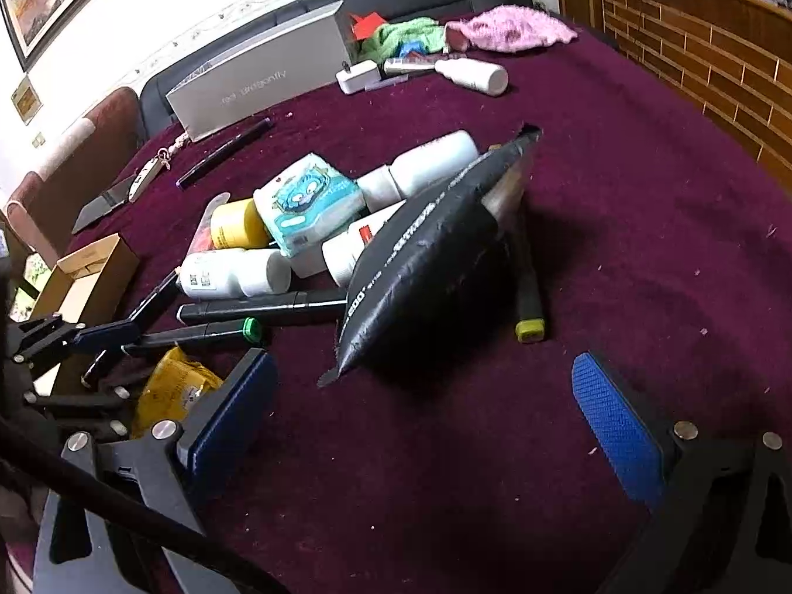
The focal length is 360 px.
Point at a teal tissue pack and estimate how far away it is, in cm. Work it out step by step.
Location: (309, 208)
Opposite edges: (268, 231), (346, 176)
Span in the image = sqrt((346 - 268)**2 + (231 - 176)**2) = 95 px
Real span ~ 5.7 cm
Depth = focal length * real span / span in the image = 360 * 5.7 / 95 = 21.6 cm
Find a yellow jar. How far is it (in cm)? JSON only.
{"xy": [236, 223], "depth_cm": 22.7}
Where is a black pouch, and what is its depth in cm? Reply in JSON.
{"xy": [429, 255], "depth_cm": 13.3}
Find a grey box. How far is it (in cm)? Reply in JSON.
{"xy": [260, 79], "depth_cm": 42.4}
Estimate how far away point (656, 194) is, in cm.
19.5
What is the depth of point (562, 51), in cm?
36.4
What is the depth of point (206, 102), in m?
0.428
